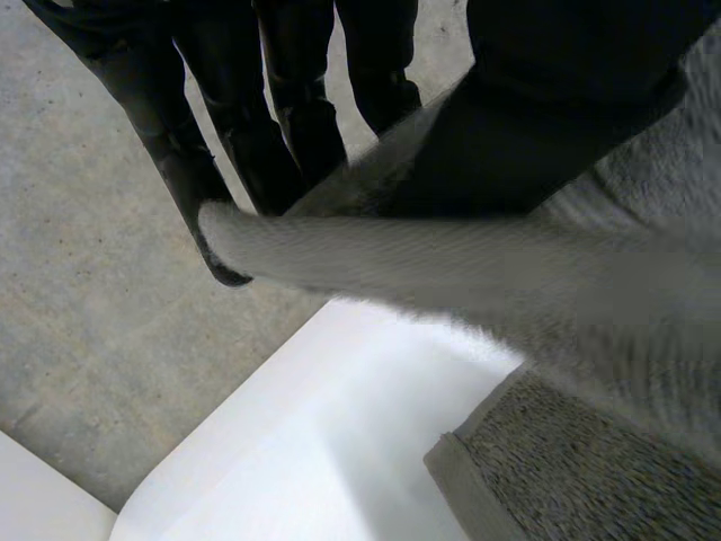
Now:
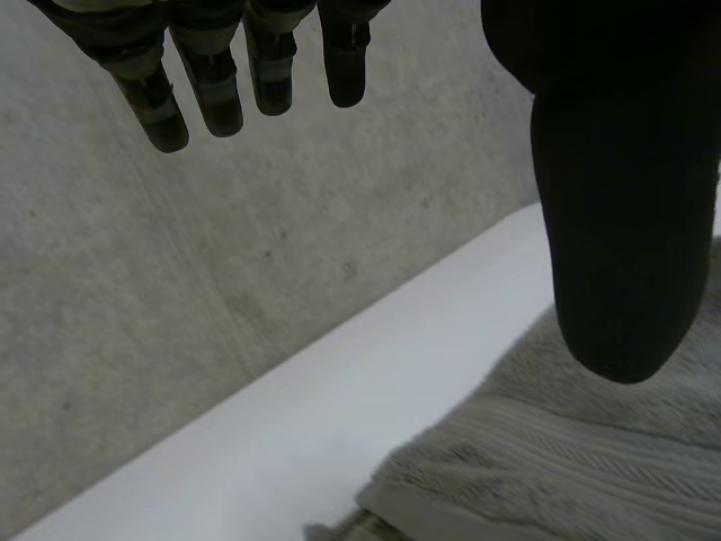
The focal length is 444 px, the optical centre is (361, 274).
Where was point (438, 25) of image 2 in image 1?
out of view
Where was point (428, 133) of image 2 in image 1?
out of view
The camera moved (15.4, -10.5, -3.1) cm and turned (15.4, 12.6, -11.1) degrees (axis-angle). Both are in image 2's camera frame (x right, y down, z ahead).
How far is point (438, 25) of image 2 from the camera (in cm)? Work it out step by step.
In image 1: out of view, so can't triangulate
Depth ≈ 85.3 cm
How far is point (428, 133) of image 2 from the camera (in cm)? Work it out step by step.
In image 1: out of view, so can't triangulate
Depth ≈ 82.6 cm
